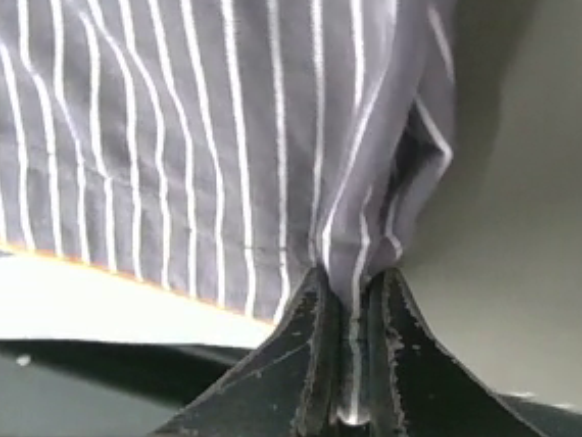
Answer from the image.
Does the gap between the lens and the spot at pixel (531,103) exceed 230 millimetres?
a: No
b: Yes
a

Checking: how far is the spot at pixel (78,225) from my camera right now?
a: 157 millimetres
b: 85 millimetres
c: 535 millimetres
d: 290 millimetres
a

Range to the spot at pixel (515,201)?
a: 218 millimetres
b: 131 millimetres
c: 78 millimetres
b

